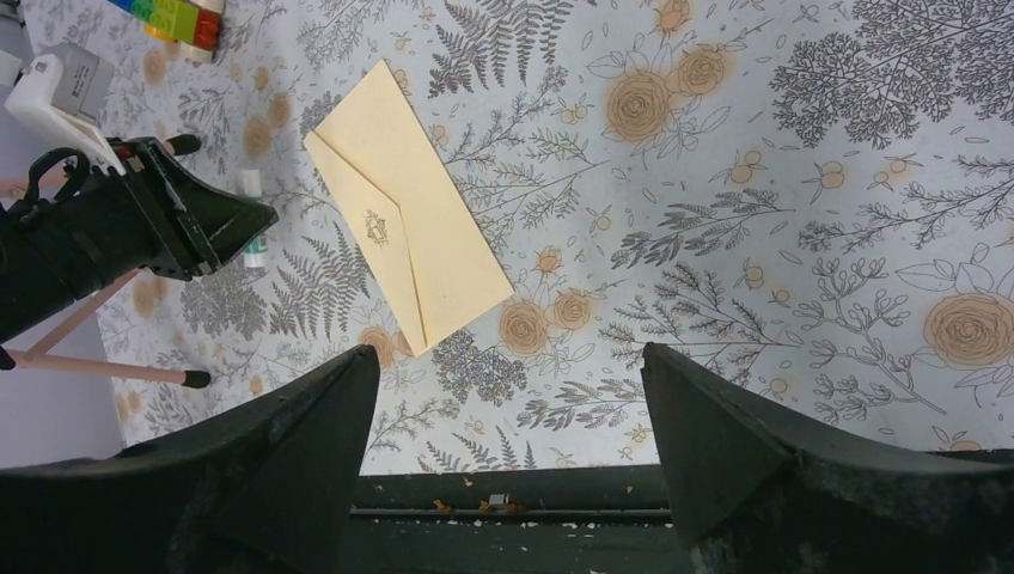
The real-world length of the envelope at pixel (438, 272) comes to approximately 21.6 cm.
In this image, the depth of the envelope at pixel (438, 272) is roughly 41.1 cm.
